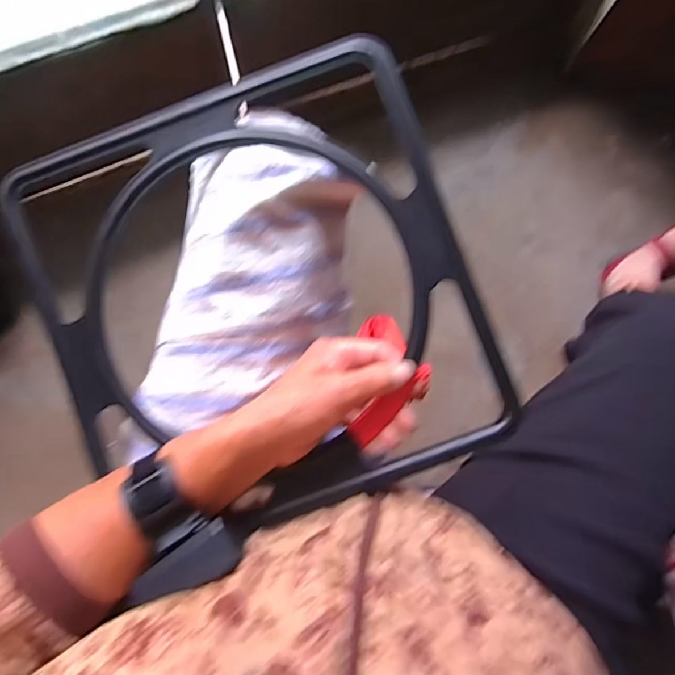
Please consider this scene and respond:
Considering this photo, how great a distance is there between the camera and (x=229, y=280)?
13.23 inches

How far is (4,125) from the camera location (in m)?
0.78

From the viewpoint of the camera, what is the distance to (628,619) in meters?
0.35

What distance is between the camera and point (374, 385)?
12.55 inches

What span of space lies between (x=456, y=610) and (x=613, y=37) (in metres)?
1.05

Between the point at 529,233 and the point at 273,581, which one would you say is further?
the point at 529,233

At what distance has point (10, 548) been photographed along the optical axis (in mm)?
273

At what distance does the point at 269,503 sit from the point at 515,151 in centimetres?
87.9

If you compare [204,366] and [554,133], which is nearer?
[204,366]

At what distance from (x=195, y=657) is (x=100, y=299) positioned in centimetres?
26.2

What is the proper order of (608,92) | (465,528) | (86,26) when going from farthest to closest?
(608,92), (86,26), (465,528)

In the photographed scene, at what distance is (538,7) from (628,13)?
0.19 meters

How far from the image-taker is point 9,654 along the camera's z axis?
0.25 m

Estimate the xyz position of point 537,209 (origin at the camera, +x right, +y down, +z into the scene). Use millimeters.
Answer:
(382, -245, 859)

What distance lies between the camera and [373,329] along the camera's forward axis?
536 millimetres

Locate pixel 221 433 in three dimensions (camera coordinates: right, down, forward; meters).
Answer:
(-0.078, 0.064, 0.301)

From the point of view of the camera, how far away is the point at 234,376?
34.4 centimetres

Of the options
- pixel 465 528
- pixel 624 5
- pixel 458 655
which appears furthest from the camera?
pixel 624 5

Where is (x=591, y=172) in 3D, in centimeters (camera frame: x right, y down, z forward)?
(52.8, -34.3, 93.2)

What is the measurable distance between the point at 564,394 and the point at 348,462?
0.823 ft

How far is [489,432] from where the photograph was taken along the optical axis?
332 millimetres

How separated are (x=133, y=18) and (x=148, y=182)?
449 mm
